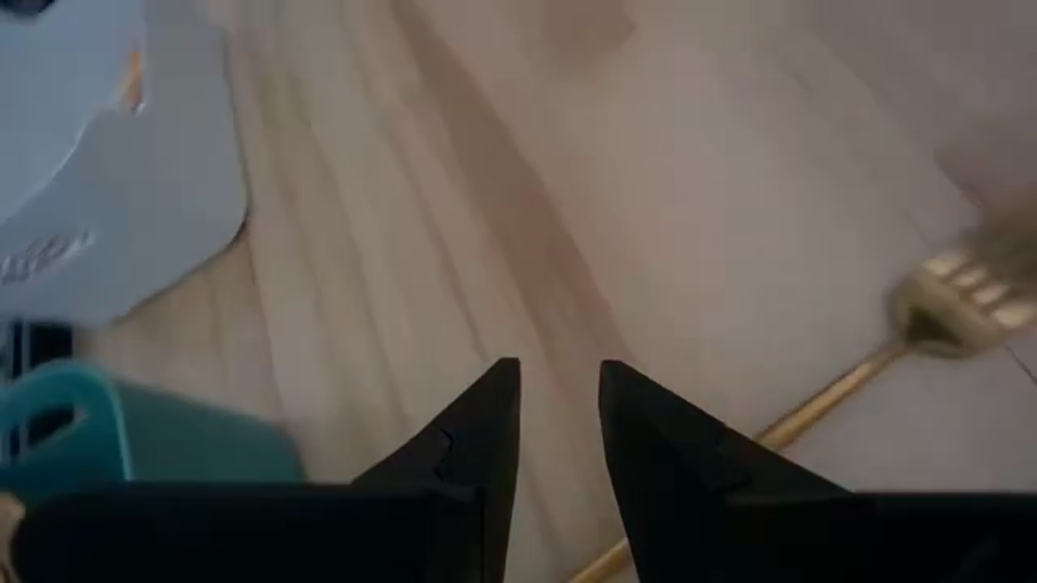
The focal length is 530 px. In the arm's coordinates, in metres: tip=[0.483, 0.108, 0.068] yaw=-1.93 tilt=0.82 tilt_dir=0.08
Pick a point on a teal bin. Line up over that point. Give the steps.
Teal bin: pixel (94, 431)
Going straight down, the gripper lands at: (645, 428)
Error right in the picture: about -0.189 m
Error up in the picture: about 0.001 m
Picture right, in the arm's axes = (cos(yaw), sin(yaw)) = (cos(-1.93), sin(-1.93)) = (-0.352, -0.936)
Picture up, in the arm's axes = (-sin(yaw), cos(yaw)) = (0.936, -0.352)
Move = error right * picture right + error up * picture up = -0.189 * (-0.352, -0.936) + 0.001 * (0.936, -0.352) = (0.067, 0.177) m
Target = tip + move = (0.483, 0.108) + (0.067, 0.177) = (0.550, 0.285) m
Distance to move = sqrt(0.067^2 + 0.177^2) = 0.189 m
Lined up before moving (within 0.02 m)? 0.189 >= 0.02, so no
